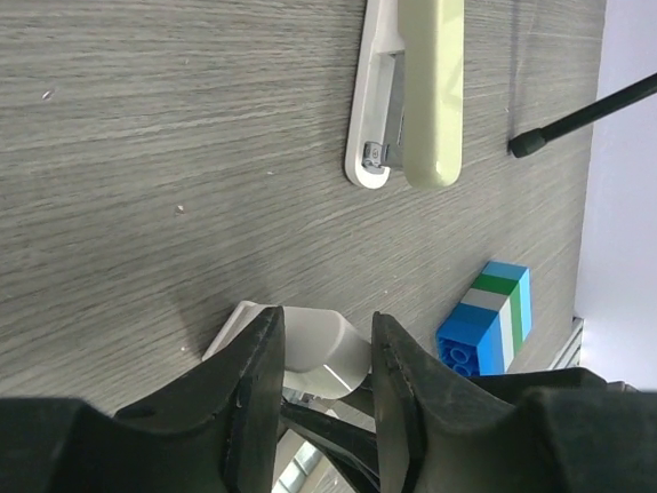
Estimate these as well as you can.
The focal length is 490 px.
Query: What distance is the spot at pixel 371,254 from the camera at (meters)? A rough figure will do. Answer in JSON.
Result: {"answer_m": 0.27}
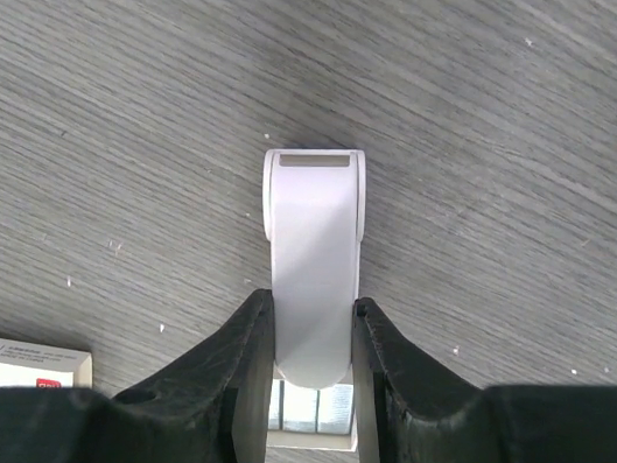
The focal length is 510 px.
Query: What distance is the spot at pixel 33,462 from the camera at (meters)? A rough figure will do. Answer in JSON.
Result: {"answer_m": 0.03}
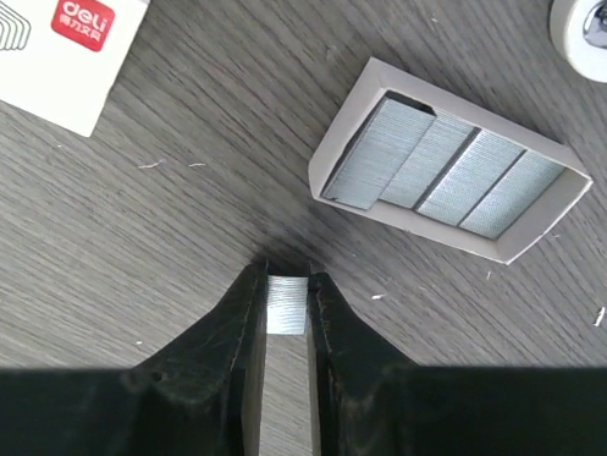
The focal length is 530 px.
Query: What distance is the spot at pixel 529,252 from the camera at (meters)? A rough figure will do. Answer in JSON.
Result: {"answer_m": 0.15}
